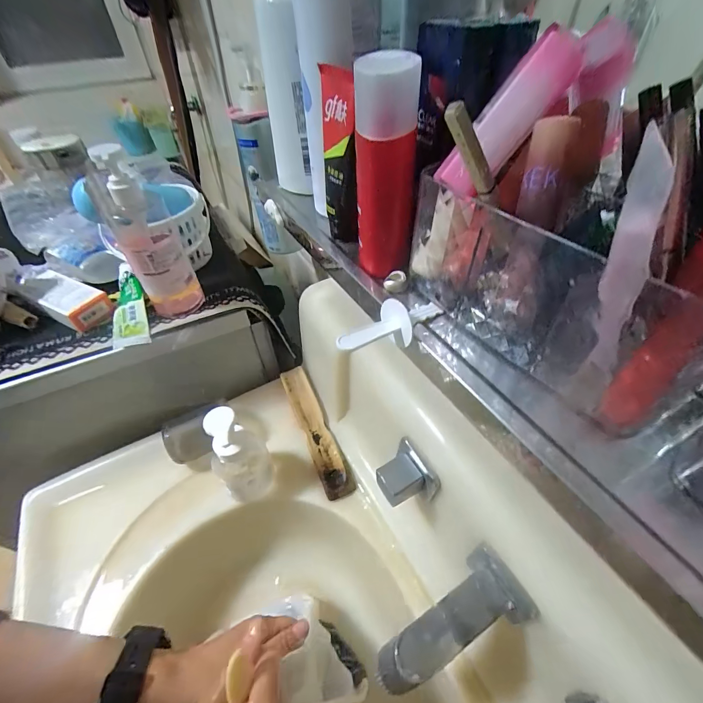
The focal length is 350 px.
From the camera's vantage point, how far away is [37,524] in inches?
17.79

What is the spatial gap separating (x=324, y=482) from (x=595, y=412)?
0.38m

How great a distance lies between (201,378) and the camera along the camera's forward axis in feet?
1.76

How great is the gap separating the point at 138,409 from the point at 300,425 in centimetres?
24.2

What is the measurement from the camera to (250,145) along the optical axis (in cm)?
42.8

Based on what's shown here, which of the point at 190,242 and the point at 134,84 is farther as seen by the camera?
the point at 134,84

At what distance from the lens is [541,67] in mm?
154

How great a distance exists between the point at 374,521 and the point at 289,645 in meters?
0.17

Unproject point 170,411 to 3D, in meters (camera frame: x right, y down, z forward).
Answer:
(-0.284, 0.094, 0.548)

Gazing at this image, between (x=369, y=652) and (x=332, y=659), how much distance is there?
2.36 inches

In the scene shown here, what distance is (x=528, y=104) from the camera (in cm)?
16.2

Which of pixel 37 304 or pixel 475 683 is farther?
pixel 37 304

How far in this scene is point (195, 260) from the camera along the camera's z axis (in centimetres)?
55.0

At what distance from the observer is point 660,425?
0.15 meters

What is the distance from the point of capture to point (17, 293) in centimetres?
48.4

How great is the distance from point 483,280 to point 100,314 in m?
0.49

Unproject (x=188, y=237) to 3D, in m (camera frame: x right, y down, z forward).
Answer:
(-0.238, -0.167, 0.512)

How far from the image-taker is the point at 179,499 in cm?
48.2

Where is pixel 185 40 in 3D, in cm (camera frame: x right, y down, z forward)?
(-35.1, -65.9, 74.3)

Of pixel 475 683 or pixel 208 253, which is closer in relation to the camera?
pixel 475 683

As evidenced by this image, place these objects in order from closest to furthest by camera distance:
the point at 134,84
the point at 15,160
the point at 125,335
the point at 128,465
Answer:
the point at 125,335 → the point at 128,465 → the point at 15,160 → the point at 134,84

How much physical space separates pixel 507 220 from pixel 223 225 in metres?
0.75

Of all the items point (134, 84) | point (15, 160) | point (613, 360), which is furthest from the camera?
point (134, 84)
